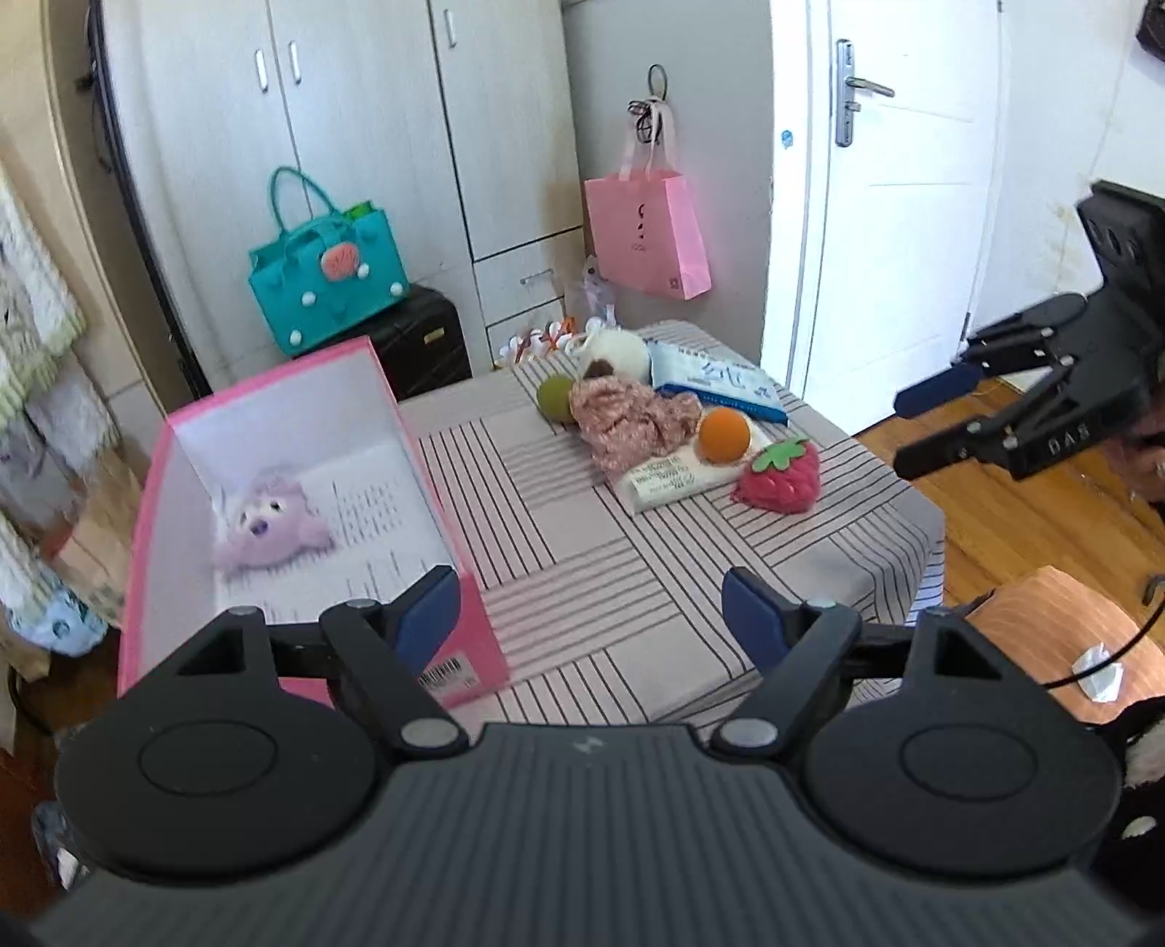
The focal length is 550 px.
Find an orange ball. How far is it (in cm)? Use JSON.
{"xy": [723, 435], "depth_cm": 39.8}
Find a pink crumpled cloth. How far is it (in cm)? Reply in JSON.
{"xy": [630, 423], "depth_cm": 41.0}
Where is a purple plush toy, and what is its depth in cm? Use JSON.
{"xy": [266, 529], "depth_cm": 36.3}
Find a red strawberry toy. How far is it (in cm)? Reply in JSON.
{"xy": [783, 478], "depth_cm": 37.1}
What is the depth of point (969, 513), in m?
1.17
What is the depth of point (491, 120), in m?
1.10
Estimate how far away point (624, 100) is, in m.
1.05
